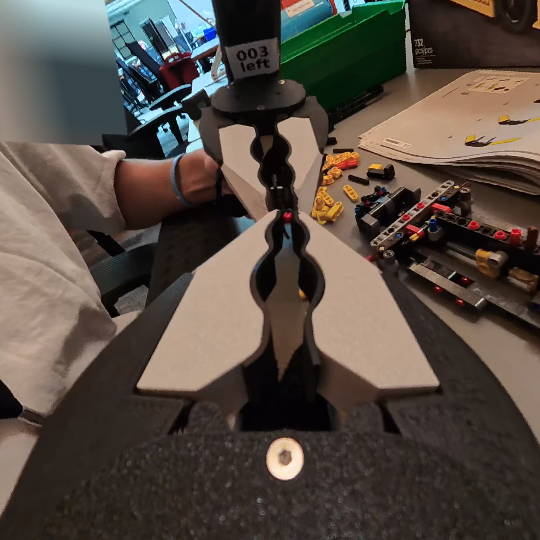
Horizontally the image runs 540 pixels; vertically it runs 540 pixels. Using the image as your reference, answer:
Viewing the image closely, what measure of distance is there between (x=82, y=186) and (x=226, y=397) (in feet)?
1.225

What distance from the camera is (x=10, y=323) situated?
0.231 meters

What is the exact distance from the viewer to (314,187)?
6.96 inches

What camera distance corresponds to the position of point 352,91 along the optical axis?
0.501m

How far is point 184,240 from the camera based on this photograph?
358 mm

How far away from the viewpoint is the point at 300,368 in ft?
0.693

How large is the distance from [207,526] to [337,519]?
0.018 m

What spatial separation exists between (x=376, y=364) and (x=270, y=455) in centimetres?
3.0

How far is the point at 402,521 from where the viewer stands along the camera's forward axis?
45 mm

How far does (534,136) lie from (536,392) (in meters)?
0.186

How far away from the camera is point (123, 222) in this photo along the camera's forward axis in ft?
1.362

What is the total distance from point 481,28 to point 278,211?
18.24 inches

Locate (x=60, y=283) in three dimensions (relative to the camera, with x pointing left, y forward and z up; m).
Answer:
(0.172, 0.271, -0.008)

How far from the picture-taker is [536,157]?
0.625 feet

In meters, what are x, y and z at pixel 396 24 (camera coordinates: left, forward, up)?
(-0.199, 0.437, 0.385)

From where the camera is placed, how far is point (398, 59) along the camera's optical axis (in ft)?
1.557

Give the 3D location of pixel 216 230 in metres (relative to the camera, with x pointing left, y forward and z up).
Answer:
(0.058, 0.347, 0.048)
